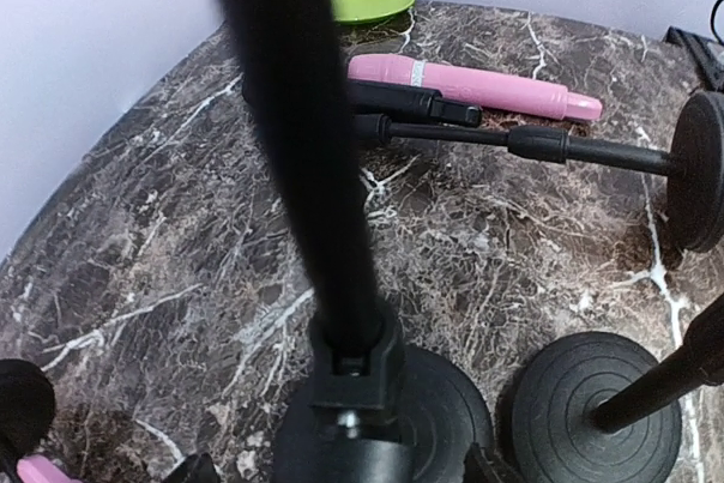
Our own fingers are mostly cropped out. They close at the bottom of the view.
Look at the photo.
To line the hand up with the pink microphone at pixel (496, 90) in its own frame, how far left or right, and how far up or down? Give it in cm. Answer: right by 14.0 centimetres / up by 9.0 centimetres
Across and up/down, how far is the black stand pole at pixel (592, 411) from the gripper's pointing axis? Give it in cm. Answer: right by 13.0 centimetres / down by 5.3 centimetres
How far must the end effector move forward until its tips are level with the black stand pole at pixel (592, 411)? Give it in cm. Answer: about 6.1 centimetres
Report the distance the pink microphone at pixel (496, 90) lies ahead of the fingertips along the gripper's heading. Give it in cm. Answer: about 28.7 centimetres
